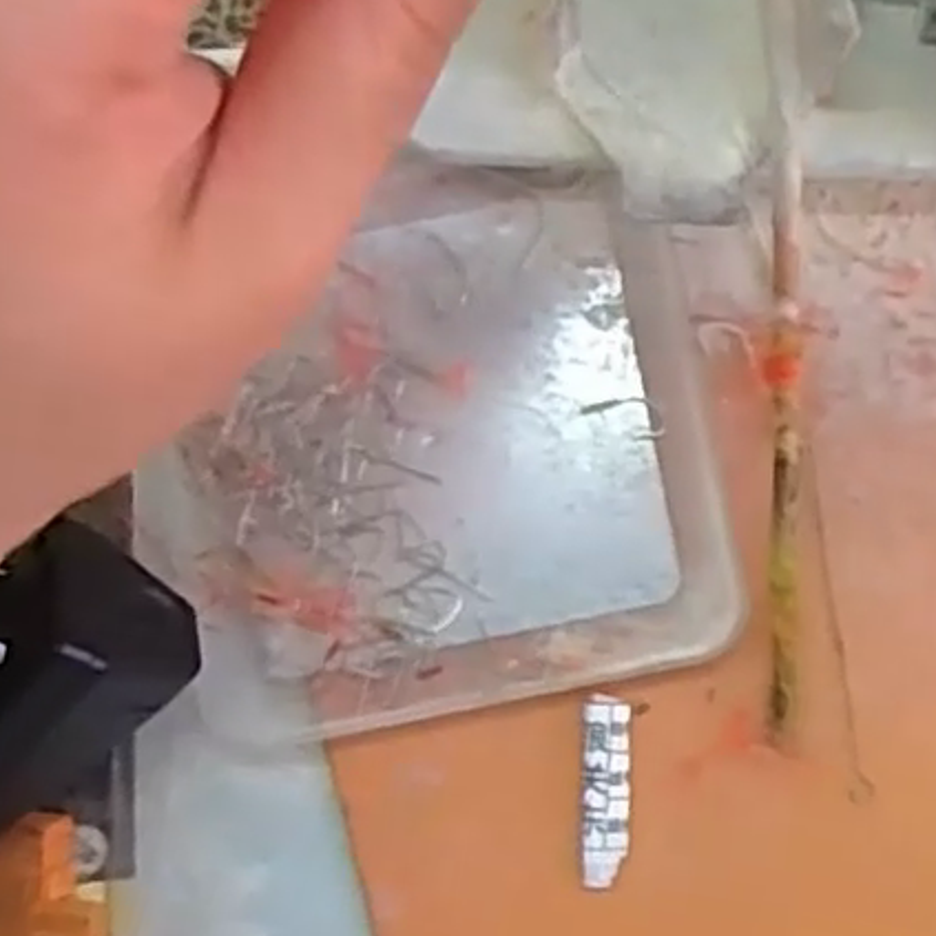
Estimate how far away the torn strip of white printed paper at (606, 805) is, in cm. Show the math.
Edge pixels: (607, 695), (604, 890)
Real size ≈ 3.8 cm
Size in pixels = sqrt((607 - 604)^2 + (890 - 695)^2) = 195 px
Focal length ≈ 1340 px
Depth = focal length * real size / size in pixels = 1340 * 3.8 / 195 = 26.1 cm
